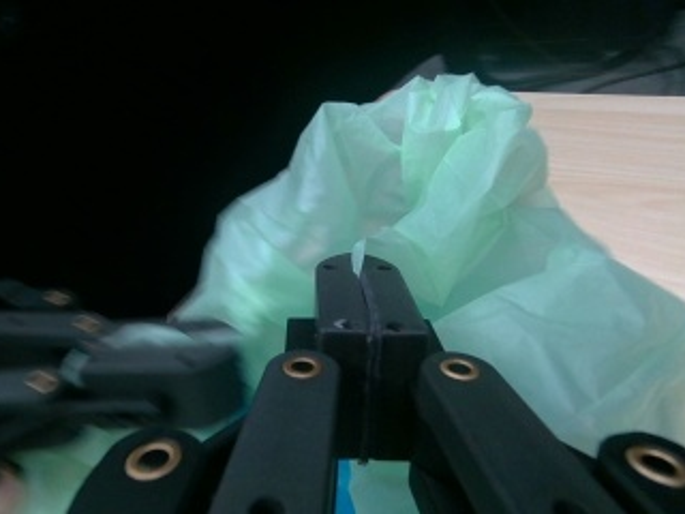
The camera sees the point at (264, 91) at a depth of 107.9 cm.
The point at (343, 48) lies at roughly 119.1 cm from the camera.
From where the picture was taken, the point at (495, 399) is about 6.8 cm away.
As for the point at (148, 399) and the point at (420, 348), the farther away is the point at (148, 399).
The segment joining the point at (264, 91) and the point at (446, 375) has a length of 110.3 cm.
The 3D distance between the point at (420, 348) and the point at (343, 48) comes to 123.7 cm.
Taking depth into account, the point at (283, 255) and the point at (148, 399) are 7.4 cm apart.
